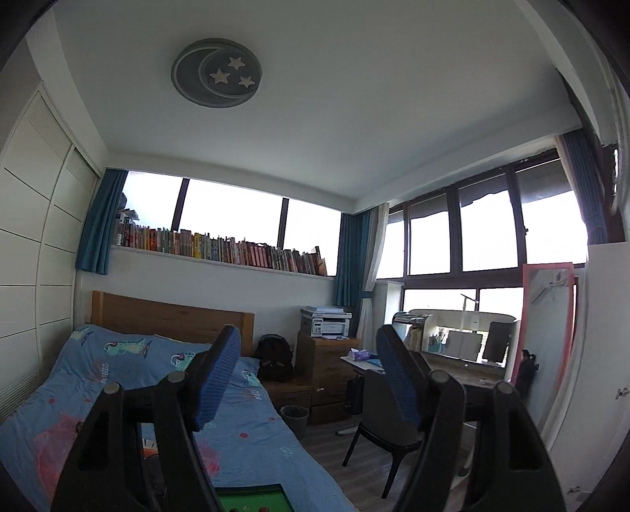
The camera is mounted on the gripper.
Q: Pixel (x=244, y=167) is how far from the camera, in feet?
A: 6.8 feet.
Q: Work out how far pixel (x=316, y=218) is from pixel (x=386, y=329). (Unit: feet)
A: 8.6 feet.
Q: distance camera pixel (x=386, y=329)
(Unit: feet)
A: 0.3 feet.
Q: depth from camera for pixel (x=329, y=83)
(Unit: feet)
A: 3.4 feet.
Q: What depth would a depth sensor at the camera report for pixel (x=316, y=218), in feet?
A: 8.8 feet.
